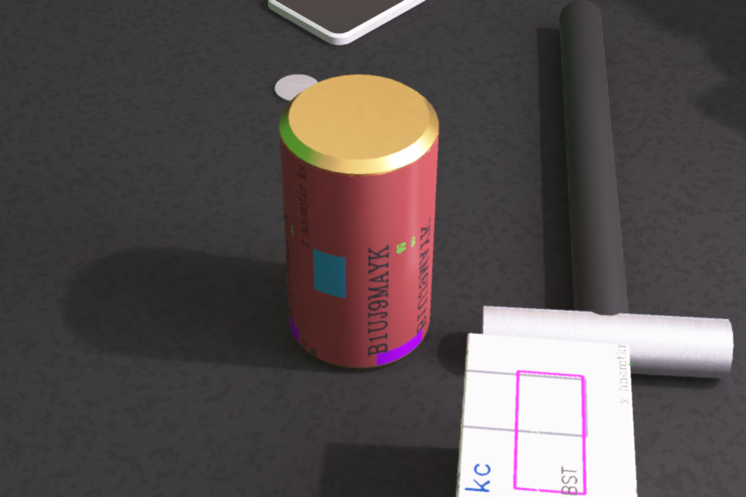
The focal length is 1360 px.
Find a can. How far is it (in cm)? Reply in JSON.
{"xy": [359, 218], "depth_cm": 55.5}
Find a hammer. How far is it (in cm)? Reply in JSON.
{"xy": [604, 236], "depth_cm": 65.1}
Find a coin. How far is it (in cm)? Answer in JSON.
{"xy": [293, 86], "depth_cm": 77.9}
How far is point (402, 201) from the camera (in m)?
0.556
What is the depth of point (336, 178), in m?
0.542
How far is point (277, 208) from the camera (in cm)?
70.4
